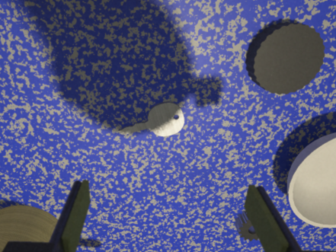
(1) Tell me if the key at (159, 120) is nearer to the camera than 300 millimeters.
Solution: yes
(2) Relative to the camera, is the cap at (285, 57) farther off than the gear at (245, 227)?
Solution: no
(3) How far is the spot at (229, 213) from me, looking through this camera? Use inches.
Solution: Somewhere near 9.5 inches.
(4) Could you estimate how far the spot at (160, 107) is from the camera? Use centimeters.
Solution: Maybe 19.0 centimeters.
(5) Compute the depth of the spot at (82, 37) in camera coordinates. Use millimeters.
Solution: The spot at (82, 37) sits about 168 millimeters away.
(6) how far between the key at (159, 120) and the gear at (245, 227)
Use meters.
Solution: That's roughly 0.123 meters.
